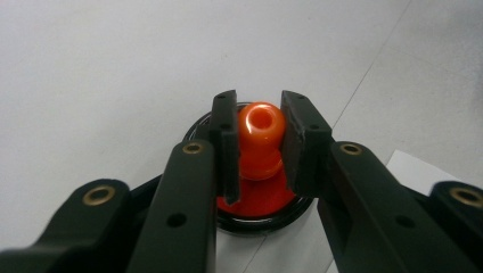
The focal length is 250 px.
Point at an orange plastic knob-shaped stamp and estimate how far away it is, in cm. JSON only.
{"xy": [260, 116], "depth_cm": 9.6}
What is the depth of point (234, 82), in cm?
15.9
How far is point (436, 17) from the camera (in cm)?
20.2
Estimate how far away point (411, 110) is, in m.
0.15
